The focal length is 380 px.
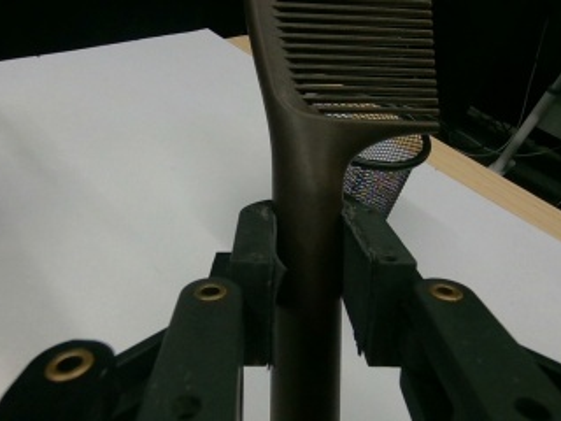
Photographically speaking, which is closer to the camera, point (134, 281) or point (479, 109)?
point (134, 281)

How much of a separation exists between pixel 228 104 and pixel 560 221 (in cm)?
38.7

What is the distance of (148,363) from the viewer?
0.07m

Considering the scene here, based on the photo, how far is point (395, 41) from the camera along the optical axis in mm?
88

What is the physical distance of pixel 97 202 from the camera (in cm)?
29.5

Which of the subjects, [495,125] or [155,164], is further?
[495,125]

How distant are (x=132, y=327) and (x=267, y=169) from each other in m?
0.19

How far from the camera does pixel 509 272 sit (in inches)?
12.48

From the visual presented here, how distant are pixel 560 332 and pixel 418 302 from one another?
291 mm

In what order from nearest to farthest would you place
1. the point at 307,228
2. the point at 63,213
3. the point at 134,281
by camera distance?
the point at 307,228
the point at 134,281
the point at 63,213

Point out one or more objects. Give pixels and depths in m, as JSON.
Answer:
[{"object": "teeth", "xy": [358, 53], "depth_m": 0.086}]

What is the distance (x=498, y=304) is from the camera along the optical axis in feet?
0.95

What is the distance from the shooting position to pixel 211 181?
0.34m

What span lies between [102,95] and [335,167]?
395 millimetres

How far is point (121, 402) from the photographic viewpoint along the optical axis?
0.203 ft

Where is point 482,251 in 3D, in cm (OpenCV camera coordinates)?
(17.5, 3.6, 33.0)

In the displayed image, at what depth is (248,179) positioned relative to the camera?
345 mm

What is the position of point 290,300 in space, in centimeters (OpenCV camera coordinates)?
(0.2, 2.1, 8.7)
